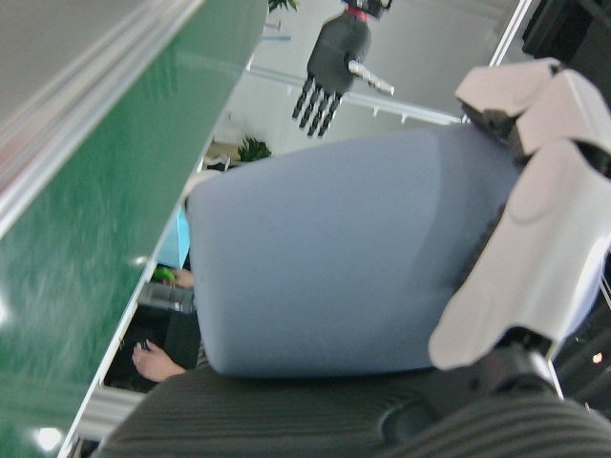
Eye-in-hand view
Looking at this photo, what's the depth of the blue cup wall at (334, 259)?
A: 17 cm
B: 10 cm
C: 3 cm
D: 6 cm
B
Let me know the depth of the spot at pixel (479, 191).
A: 19 cm
B: 10 cm
B
Out of the spot at pixel (447, 366) and the spot at pixel (251, 226), which is closer in?
A: the spot at pixel (251, 226)
B: the spot at pixel (447, 366)
B
How far away does the spot at pixel (249, 209) sit from the point where this was shot?
A: 16 cm
B: 10 cm
B
Does the spot at pixel (443, 300) fall at a range of less than 20 cm from the camera?
A: Yes
B: No
A
Which of the spot at pixel (518, 356) and the spot at pixel (346, 391) is at the front, depth-wise?
A: the spot at pixel (346, 391)
B: the spot at pixel (518, 356)
B
